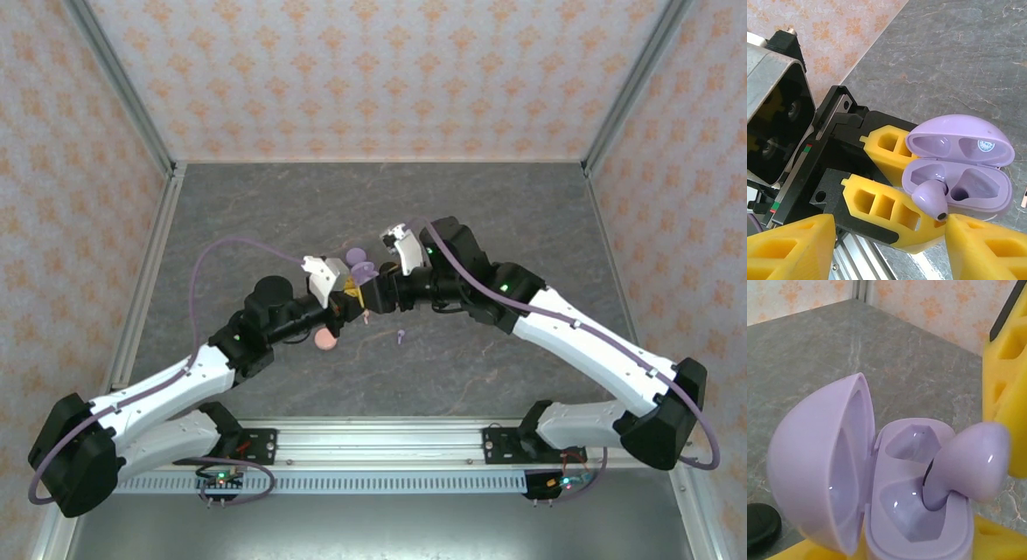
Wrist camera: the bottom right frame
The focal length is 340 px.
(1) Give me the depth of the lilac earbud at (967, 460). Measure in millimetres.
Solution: 61 millimetres from the camera.
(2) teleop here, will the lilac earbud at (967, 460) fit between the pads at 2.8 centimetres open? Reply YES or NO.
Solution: YES.
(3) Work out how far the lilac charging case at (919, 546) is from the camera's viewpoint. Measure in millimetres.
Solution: Maybe 56 millimetres.
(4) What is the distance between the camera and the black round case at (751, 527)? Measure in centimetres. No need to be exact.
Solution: The black round case at (751, 527) sits about 30 centimetres away.
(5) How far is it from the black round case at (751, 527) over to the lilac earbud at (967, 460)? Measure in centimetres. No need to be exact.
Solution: 30 centimetres or so.
